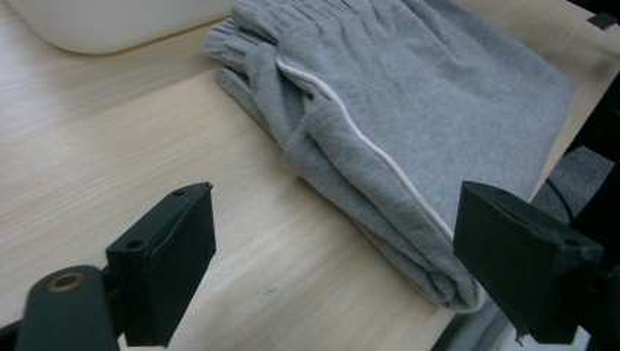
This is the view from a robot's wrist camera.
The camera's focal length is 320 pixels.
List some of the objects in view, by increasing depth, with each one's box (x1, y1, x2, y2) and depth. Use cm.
white plastic bin: [7, 0, 234, 54]; 16.8 cm
gray pants: [205, 0, 572, 312]; 17.1 cm

